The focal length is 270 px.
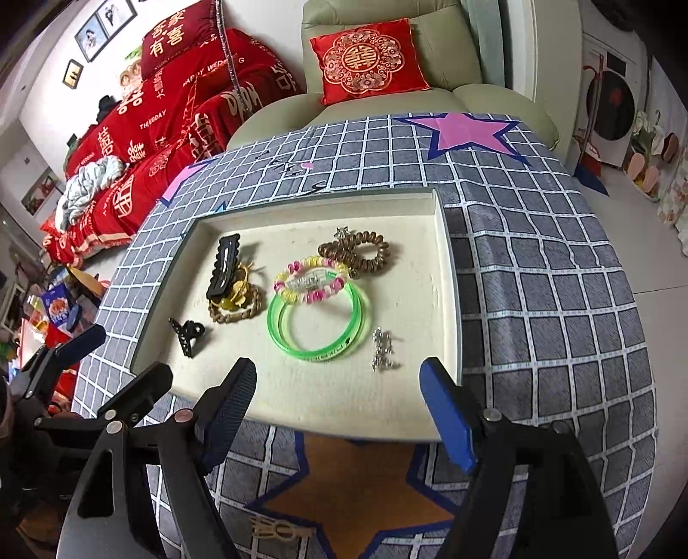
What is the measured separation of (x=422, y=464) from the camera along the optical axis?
0.468 feet

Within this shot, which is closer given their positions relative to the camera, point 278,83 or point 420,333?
point 420,333

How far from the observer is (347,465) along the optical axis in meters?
0.154

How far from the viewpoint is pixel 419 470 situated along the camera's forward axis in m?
0.141

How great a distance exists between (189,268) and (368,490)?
0.300 m

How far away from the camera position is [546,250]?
0.197 metres

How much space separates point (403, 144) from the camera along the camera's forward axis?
33.3 centimetres

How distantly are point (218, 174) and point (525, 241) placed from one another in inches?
19.75

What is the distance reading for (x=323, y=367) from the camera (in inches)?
7.68

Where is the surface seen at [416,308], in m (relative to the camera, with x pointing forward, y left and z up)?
(0.202, -0.063, -0.012)

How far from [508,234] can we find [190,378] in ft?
1.107

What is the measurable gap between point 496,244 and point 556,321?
0.297 ft

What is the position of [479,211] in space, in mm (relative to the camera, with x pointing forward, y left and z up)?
(233, -146, 85)

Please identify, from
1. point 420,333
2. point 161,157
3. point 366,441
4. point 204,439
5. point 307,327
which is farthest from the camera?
point 161,157

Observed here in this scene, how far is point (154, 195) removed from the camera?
1026mm

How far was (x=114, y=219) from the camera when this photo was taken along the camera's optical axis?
113.5 centimetres

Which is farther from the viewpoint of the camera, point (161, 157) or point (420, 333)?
point (161, 157)

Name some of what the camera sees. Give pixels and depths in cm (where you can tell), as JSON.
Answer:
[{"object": "cream tray", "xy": [447, 257], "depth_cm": 18.9}, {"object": "brown coil hair tie", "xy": [356, 253]}, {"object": "bead bracelet", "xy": [310, 280]}, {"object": "beige clip", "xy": [277, 532]}, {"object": "flat black clip", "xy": [224, 265], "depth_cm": 25.6}]
